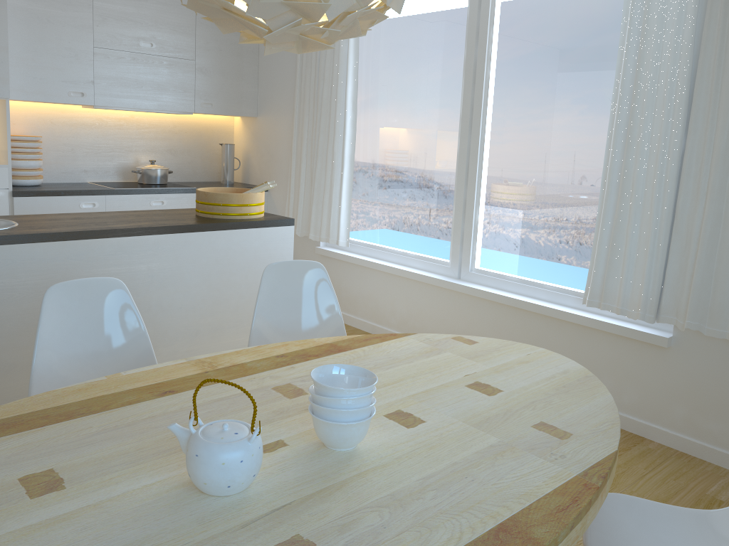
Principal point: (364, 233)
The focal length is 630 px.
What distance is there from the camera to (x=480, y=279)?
3.94 metres

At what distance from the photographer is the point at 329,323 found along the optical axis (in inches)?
103

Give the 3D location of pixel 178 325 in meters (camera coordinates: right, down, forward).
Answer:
(-0.92, 0.46, 3.12)

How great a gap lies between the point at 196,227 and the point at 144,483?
200 cm

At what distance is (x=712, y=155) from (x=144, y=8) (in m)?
4.00

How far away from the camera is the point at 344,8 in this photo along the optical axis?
4.02ft

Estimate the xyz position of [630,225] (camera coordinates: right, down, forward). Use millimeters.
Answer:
(1281, -37, 3036)

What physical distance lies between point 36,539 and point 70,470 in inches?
8.5

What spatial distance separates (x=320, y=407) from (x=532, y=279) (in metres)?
2.58

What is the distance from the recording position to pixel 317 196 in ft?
15.7

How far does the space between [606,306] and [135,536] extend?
262 cm

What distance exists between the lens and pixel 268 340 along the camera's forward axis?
2.51 m

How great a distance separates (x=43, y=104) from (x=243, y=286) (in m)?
2.58

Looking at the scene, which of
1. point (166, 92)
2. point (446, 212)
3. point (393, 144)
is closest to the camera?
point (446, 212)

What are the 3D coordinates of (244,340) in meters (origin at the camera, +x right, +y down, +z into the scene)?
(-0.65, 0.58, 3.40)

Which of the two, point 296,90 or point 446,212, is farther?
point 296,90

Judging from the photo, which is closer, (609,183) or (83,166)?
(609,183)

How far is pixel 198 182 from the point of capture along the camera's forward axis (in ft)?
18.4

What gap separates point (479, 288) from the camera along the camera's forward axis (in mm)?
3836

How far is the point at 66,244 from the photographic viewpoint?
107 inches

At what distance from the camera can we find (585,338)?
3370 millimetres

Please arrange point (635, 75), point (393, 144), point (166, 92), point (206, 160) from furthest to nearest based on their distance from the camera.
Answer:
point (206, 160)
point (166, 92)
point (393, 144)
point (635, 75)
